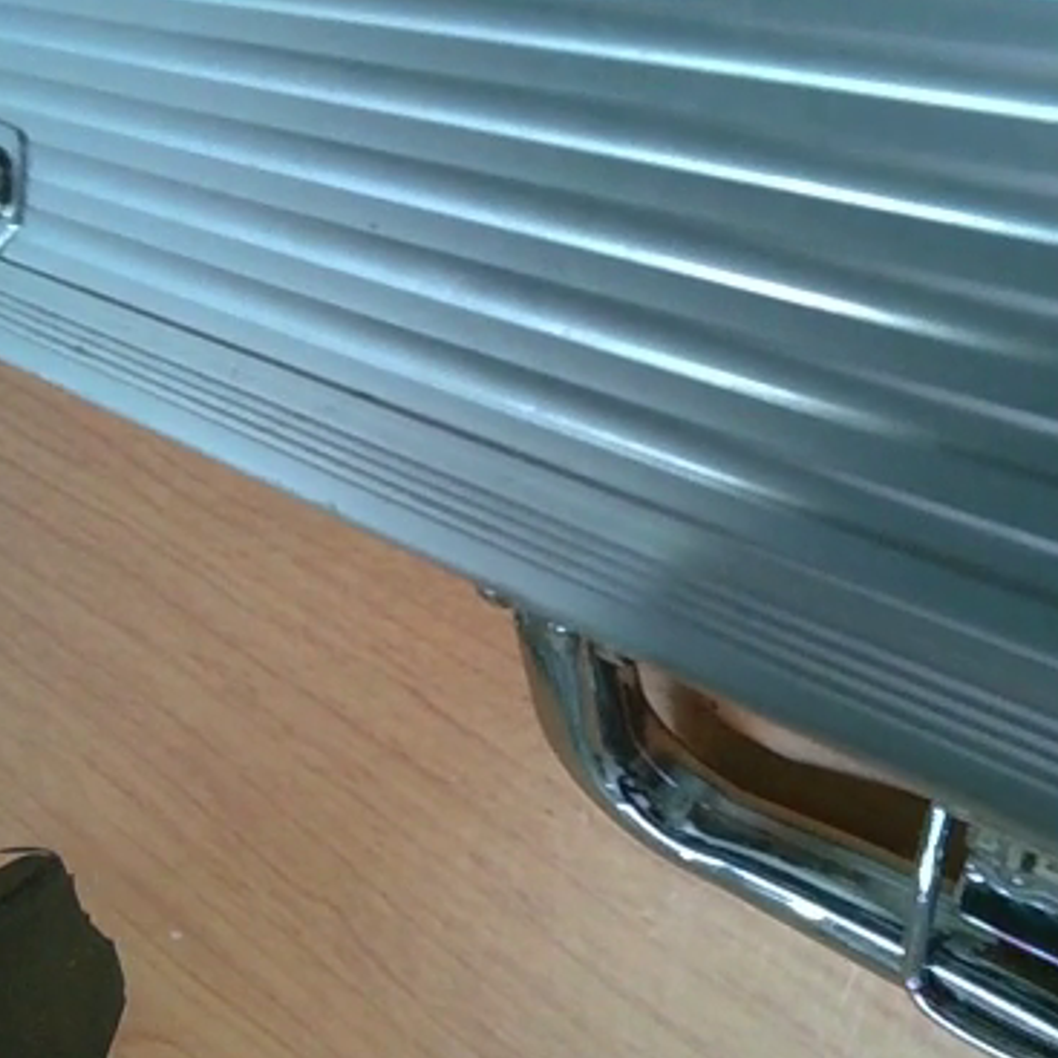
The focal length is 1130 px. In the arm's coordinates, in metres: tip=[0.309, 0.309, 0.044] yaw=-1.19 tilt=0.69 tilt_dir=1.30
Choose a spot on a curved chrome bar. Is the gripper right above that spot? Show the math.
Curved chrome bar: pixel (895, 923)
Spot straight below the gripper: (799, 820)
Offset right in the image ~ 0.012 m
Offset up in the image ~ -0.009 m
Image right, in the arm's axes = (cos(yaw), sin(yaw)) = (cos(-1.19), sin(-1.19)) = (0.372, -0.928)
Image up, in the arm's axes = (-sin(yaw), cos(yaw)) = (0.928, 0.372)
Move = offset right * image right + offset up * image up = 0.012 * (0.372, -0.928) + (-0.009) * (0.928, 0.372) = (-0.004, -0.014) m
Target = tip + move = (0.309, 0.309) + (-0.004, -0.014) = (0.305, 0.295) m
Length of the move = sqrt((-0.004)**2 + (-0.014)**2) = 0.015 m
Lined up (within 0.02 m)? 0.015 < 0.02, so yes
